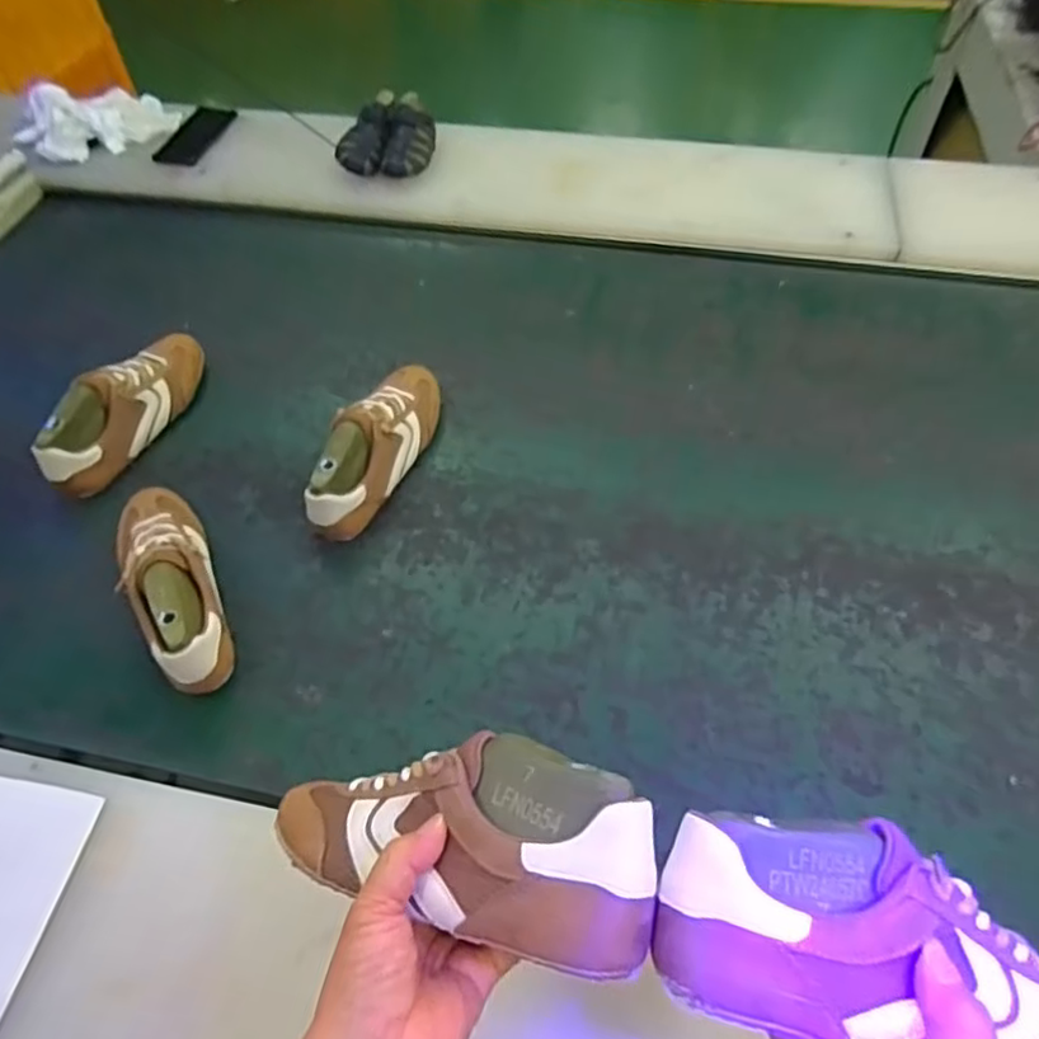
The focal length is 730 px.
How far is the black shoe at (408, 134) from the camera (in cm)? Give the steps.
Edges: (411, 91), (397, 178)
Physical span across the line of sight ~ 13.7 cm
Span in pixels = sqrt((411 - 397)**2 + (178 - 91)**2) = 88 px
Distance = focal length * physical span / span in pixels = 730 * 13.7 / 88 = 113.6 cm
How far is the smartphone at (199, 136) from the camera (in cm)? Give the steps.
Edges: (152, 159), (235, 111)
Physical span across the line of sight ~ 16.1 cm
Span in pixels = sqrt((235 - 152)**2 + (159 - 111)**2) = 96 px
Distance = focal length * physical span / span in pixels = 730 * 16.1 / 96 = 122.4 cm
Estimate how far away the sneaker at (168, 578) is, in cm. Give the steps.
Edges: (144, 488), (197, 695)
Physical span across the line of sight ~ 21.1 cm
Span in pixels = sqrt((197 - 144)**2 + (695 - 488)**2) = 214 px
Distance = focal length * physical span / span in pixels = 730 * 21.1 / 214 = 72.0 cm
